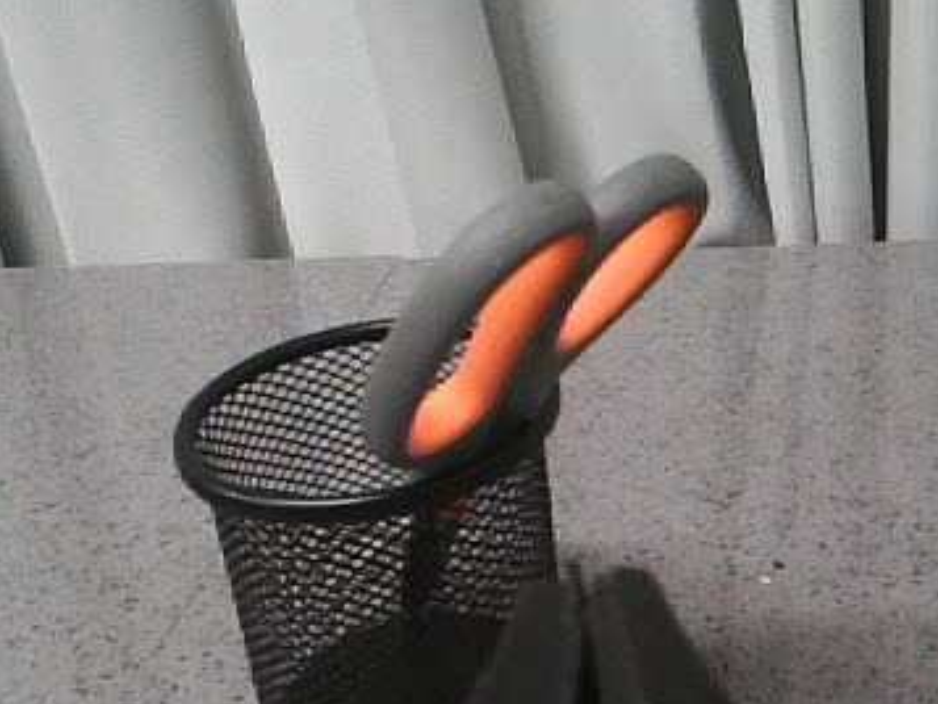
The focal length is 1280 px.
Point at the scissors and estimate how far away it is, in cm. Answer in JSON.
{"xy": [555, 261], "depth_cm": 21.9}
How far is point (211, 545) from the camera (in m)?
0.42
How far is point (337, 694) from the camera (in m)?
0.29
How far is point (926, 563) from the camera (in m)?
0.38
